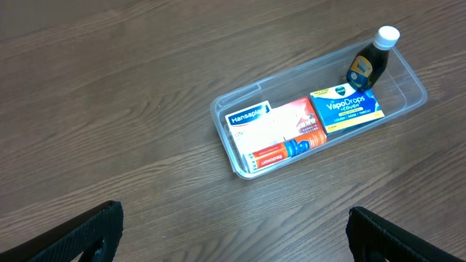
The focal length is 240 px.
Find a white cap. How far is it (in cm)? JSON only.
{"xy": [387, 36], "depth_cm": 34.0}
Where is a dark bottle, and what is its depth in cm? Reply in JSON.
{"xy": [368, 66], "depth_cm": 38.4}
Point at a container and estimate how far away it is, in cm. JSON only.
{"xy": [398, 89], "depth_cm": 39.5}
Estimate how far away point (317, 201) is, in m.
0.412
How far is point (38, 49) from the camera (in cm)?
50.3
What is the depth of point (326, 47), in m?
0.500
